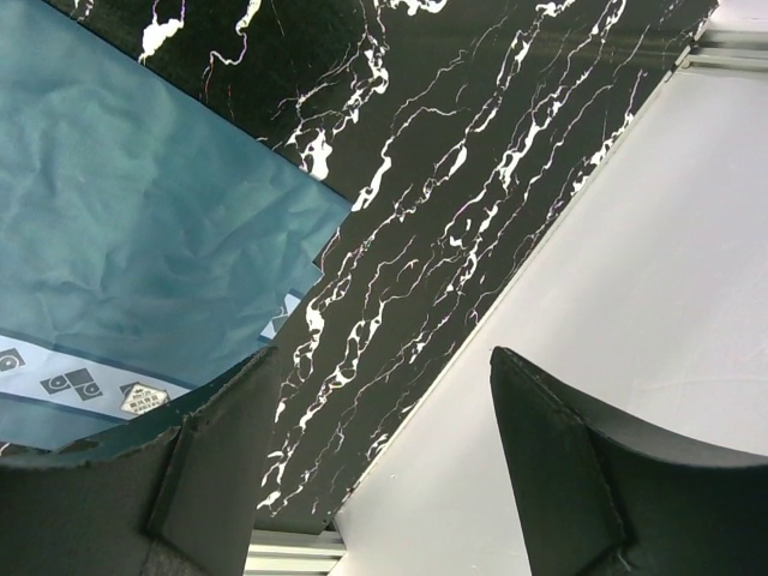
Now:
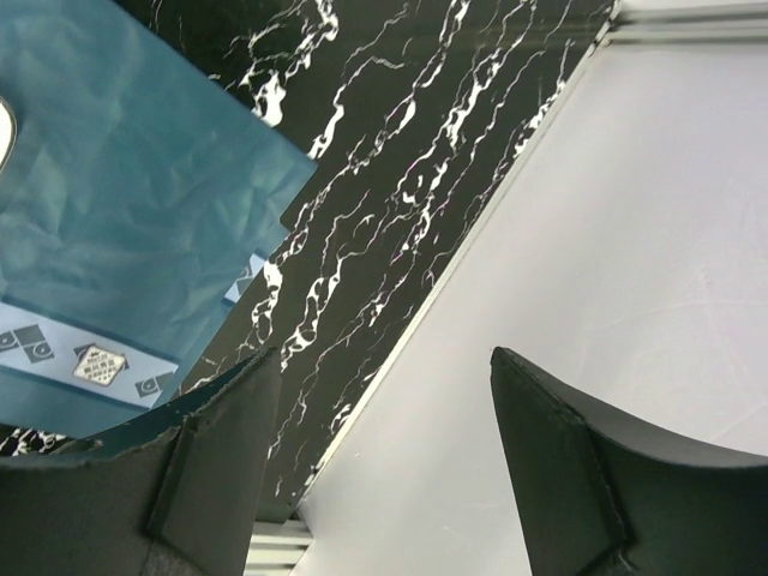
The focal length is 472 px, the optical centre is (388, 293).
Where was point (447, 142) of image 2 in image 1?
[499, 184]
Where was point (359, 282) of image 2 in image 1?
[401, 323]
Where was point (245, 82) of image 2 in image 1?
[292, 141]
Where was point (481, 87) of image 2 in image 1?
[540, 127]
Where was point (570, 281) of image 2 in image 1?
[622, 332]
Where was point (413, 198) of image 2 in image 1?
[460, 241]
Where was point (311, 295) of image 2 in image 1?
[352, 337]
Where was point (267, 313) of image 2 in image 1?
[308, 354]
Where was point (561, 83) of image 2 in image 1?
[629, 116]
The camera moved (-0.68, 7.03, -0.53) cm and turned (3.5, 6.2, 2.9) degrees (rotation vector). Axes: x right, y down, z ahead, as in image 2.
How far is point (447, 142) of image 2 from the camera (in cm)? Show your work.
In image 1: (499, 184)
Lens distortion: small
With the camera's turn undone = (499, 184) rotated by (-3.5, -6.2, -2.9) degrees = (441, 212)
Parallax in y = 212 - 142 = 70 px
Pixels from centre = 212 - 293 = -81 px
Depth = (focal length * move down - pixels from centre * move ahead) / parallax = (472 * 7.03 - (-81) * (-0.53)) / 70 = (3318.16 - 42.93) / 70 = 3275.23 / 70 = 46.8 cm
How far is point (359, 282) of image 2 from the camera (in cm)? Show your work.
In image 1: (401, 323)
Lens distortion: small
With the camera's turn undone = (401, 323) rotated by (-3.5, -6.2, -2.9) degrees = (352, 353)
Parallax in y = 353 - 282 = 71 px
Pixels from centre = 353 - 293 = 60 px
Depth = (focal length * move down - pixels from centre * move ahead) / parallax = (472 * 7.03 - 60 * (-0.53)) / 71 = (3318.16 - (-31.8)) / 71 = 3349.96 / 71 = 47.2 cm
